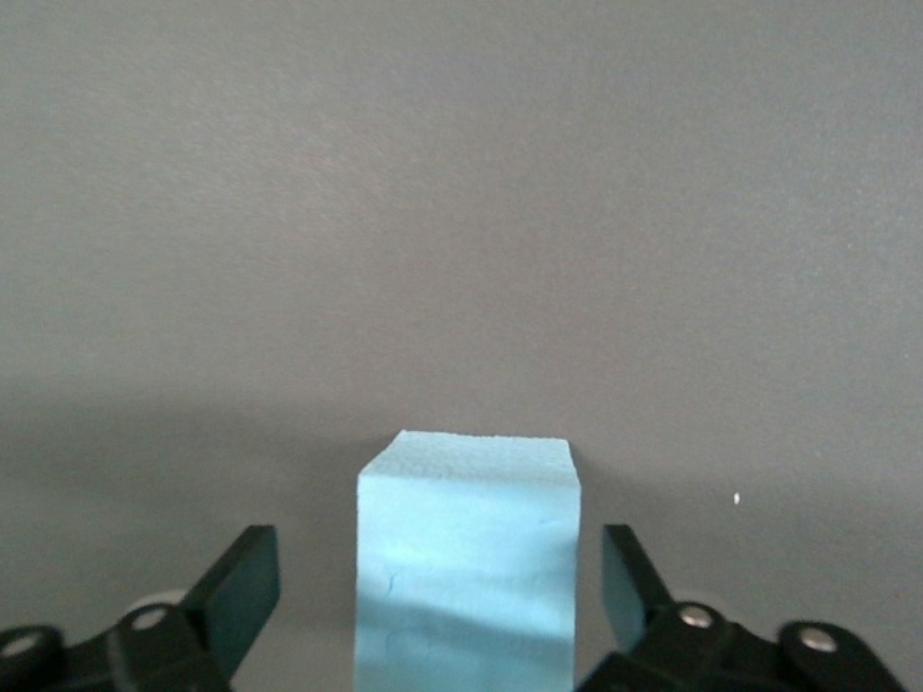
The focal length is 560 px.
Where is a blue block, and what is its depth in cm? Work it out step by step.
Pixel: (469, 519)
Endpoints: (358, 561), (574, 565)
Size in pixels = √((574 − 358)² + (565 − 561)²) = 216 px
True size ≈ 5.5 cm
Depth = focal length × true size / size in pixels = 560 × 5.5 / 216 = 14.3 cm
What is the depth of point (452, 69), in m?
0.193
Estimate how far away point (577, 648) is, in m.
0.200
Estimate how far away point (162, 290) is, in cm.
20.3
